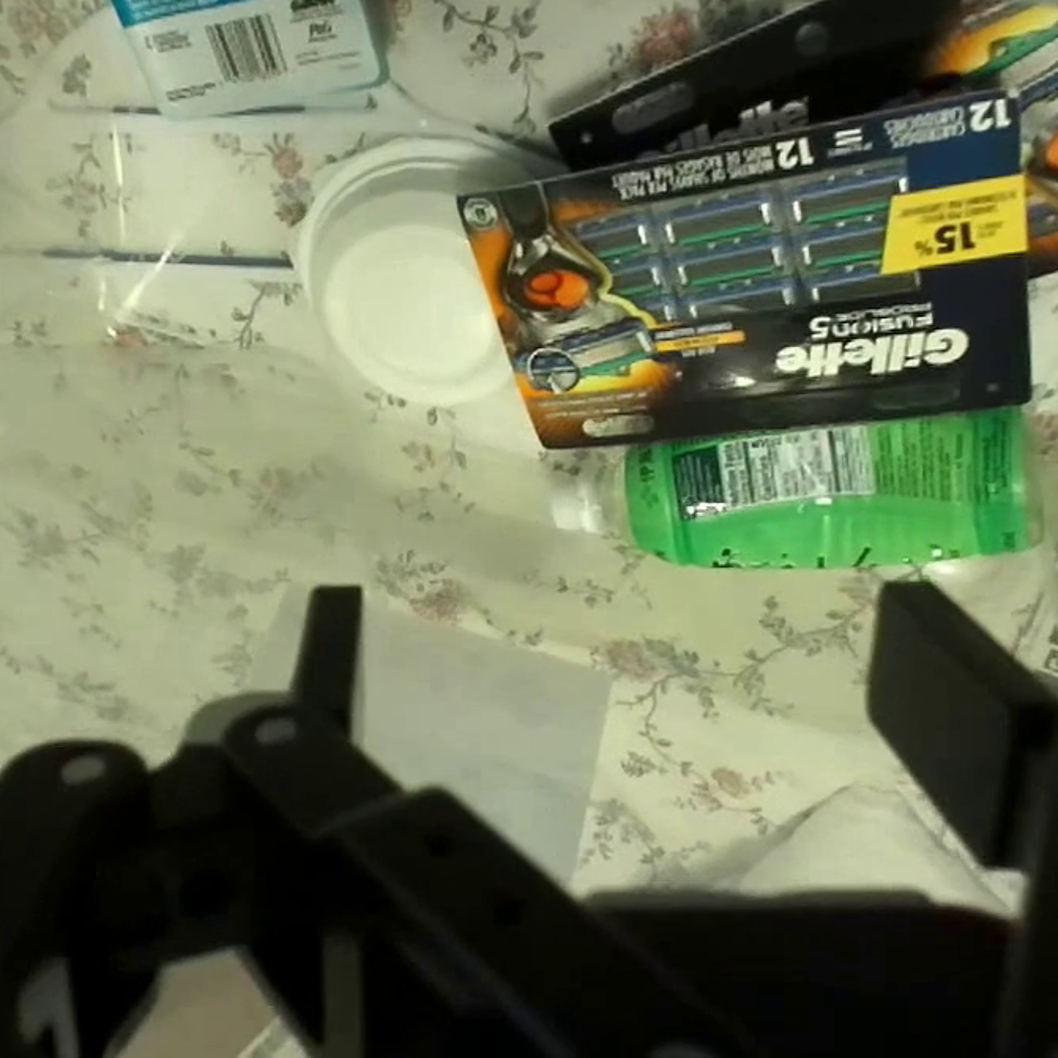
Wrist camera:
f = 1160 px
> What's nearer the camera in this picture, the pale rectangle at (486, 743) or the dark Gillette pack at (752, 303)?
The dark Gillette pack
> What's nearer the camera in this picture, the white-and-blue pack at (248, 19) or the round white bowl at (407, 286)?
The white-and-blue pack
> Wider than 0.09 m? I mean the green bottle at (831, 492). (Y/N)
N
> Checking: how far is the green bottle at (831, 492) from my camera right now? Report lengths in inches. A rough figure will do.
19 in
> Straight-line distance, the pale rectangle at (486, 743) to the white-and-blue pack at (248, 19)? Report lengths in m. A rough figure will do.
0.32 m
